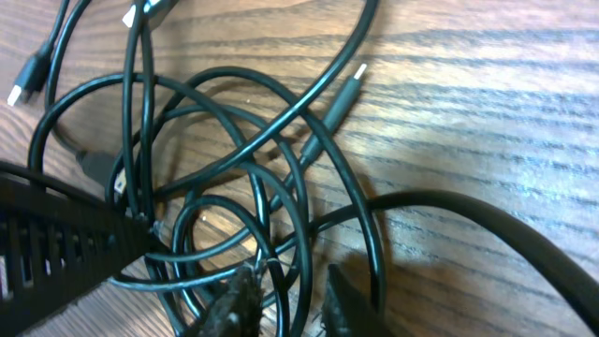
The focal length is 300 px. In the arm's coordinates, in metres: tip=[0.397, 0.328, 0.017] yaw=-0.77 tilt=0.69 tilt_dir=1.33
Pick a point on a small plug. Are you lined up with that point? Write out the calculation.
Small plug: pixel (32, 78)
Where the gripper would land if lowered straight down: (308, 272)
Offset right in the image ≈ -0.212 m
Offset up in the image ≈ 0.114 m
Image right, in the arm's axes = (cos(yaw), sin(yaw)) = (cos(-0.77), sin(-0.77)) = (0.718, -0.696)
Image up, in the arm's axes = (-sin(yaw), cos(yaw)) = (0.696, 0.718)
Move = offset right * image right + offset up * image up = -0.212 * (0.718, -0.696) + 0.114 * (0.696, 0.718) = (-0.073, 0.229) m
Target = tip + move = (0.397, 0.328) + (-0.073, 0.229) = (0.324, 0.557) m
Length of the move = sqrt((-0.073)^2 + 0.229^2) = 0.240 m
Lined up (within 0.02 m)? 0.240 >= 0.02, so no
